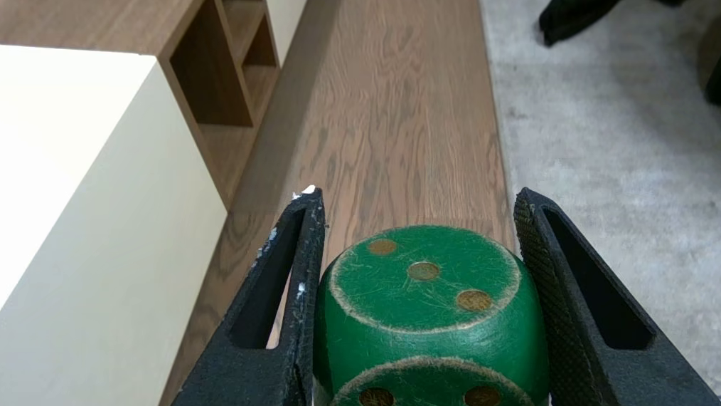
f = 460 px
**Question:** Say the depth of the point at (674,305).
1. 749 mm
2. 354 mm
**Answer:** 1.

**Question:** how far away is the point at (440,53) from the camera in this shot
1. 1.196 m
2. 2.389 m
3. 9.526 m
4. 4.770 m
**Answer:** 1.

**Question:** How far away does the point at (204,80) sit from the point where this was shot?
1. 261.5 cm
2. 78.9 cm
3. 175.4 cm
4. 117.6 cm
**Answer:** 2.

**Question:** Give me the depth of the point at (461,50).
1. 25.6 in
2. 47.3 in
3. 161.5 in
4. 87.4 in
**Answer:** 2.

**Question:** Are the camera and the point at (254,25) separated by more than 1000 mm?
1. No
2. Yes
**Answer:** 1.

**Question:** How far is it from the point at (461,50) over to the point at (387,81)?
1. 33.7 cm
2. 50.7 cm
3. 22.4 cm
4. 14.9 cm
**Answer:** 3.

